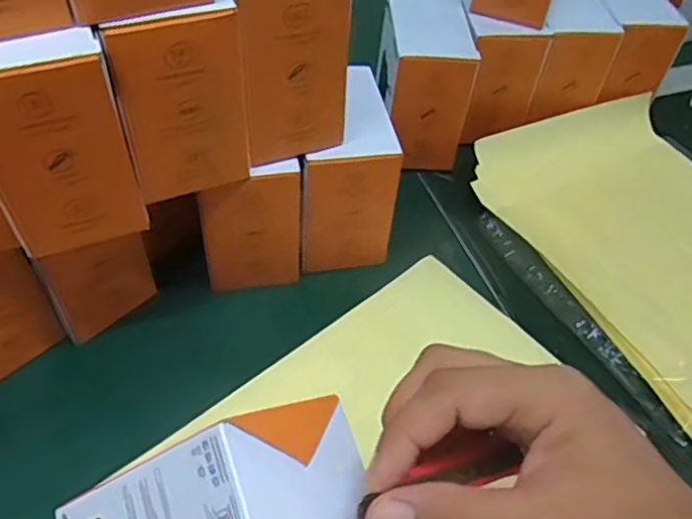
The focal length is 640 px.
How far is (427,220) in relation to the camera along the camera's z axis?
1.702 feet

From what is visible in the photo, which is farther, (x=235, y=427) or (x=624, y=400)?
(x=624, y=400)

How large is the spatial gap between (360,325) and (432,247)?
0.089 metres

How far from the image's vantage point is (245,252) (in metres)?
0.433

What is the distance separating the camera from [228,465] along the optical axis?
21.1 cm

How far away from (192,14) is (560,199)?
0.350 meters

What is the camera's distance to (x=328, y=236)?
0.449 metres

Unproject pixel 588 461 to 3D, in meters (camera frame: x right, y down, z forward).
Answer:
(0.081, 0.067, 0.217)

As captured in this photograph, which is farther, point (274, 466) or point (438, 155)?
point (438, 155)

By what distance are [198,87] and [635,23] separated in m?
0.382

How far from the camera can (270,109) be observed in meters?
0.360

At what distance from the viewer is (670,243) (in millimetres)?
512

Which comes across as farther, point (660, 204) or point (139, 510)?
point (660, 204)

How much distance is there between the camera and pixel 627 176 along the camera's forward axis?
54.2cm

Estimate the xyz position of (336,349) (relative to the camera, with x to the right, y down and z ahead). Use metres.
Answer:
(-0.007, 0.063, 0.459)

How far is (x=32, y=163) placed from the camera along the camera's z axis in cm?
29.1

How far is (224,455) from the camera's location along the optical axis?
0.697 ft

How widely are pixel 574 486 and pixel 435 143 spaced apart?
0.362 m

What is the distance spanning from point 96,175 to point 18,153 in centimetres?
3.6

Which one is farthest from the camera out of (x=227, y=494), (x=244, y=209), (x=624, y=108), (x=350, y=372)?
(x=624, y=108)

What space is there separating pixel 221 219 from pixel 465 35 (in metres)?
0.248

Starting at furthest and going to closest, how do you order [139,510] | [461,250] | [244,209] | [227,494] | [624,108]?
[624,108] > [461,250] > [244,209] > [139,510] > [227,494]

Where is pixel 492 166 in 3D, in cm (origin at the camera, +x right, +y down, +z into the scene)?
(12.1, -7.7, 52.8)
